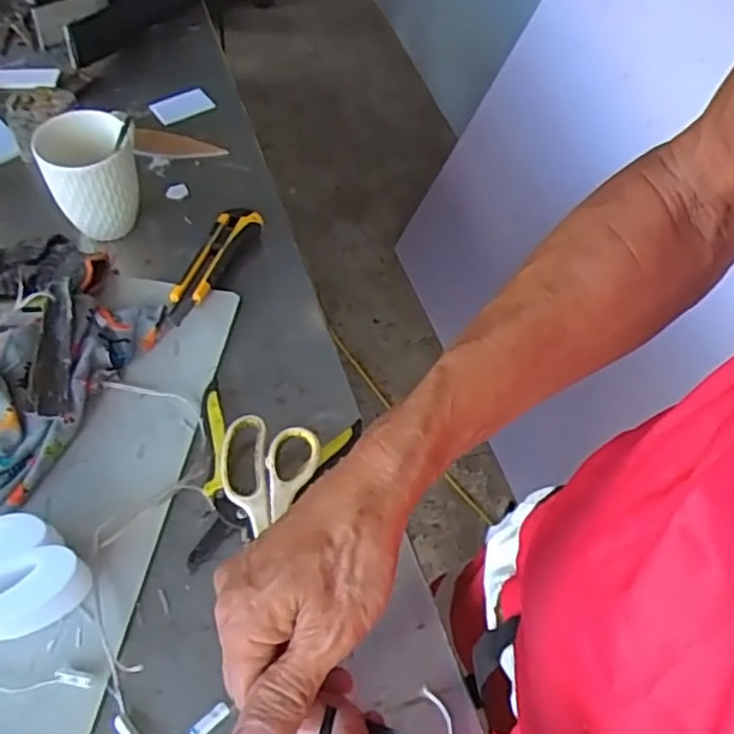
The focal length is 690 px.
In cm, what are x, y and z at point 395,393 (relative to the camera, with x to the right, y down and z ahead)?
(6.2, 5.9, 151.2)

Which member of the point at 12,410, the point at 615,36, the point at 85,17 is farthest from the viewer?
the point at 615,36

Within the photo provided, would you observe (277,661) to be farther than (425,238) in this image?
No

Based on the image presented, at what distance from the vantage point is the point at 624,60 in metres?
1.156

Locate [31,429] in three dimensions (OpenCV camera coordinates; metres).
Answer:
(-0.259, 0.049, 0.534)

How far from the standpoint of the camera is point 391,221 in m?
1.775

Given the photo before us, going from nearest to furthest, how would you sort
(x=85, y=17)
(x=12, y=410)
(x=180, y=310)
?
(x=12, y=410) < (x=180, y=310) < (x=85, y=17)

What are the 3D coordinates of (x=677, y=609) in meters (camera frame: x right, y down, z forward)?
(0.115, 0.090, 0.256)

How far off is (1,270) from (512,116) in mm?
1049

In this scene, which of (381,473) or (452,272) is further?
(452,272)

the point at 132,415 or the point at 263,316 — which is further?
the point at 263,316

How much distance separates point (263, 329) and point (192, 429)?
0.401 ft

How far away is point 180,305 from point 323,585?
396 mm

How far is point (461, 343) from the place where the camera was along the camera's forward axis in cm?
32.8

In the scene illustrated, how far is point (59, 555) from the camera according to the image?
467 millimetres

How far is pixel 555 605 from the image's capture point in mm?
310

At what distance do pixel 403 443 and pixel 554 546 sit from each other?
0.355ft

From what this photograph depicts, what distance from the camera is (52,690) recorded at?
0.455 metres

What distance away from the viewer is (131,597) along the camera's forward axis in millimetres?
495

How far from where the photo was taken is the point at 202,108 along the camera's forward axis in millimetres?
817

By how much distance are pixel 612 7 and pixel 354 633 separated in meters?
1.181

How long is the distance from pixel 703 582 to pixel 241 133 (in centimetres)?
69.4

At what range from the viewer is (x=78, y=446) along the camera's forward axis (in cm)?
56.2
